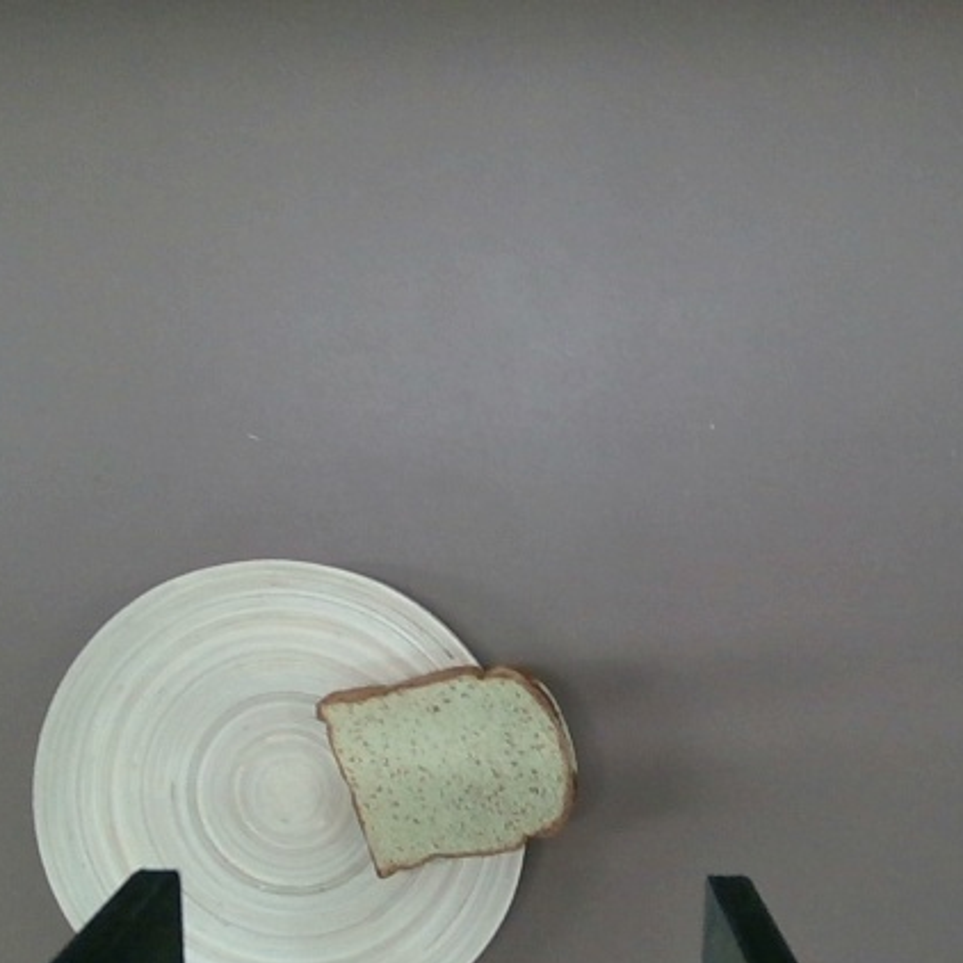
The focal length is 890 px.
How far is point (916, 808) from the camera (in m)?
0.56
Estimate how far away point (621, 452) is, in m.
0.54
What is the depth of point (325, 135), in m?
0.52
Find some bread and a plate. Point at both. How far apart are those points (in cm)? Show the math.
Bread: at (457, 758), depth ≈ 50.8 cm
Plate: at (183, 758), depth ≈ 55.7 cm
Gap across the image ≈ 17.6 cm
Depth gap = 55.7 − 50.8 = 4.9 cm
Total distance = √(gap across the image² + depth gap²) = √(17.6² + 4.9²) = 18.3 cm
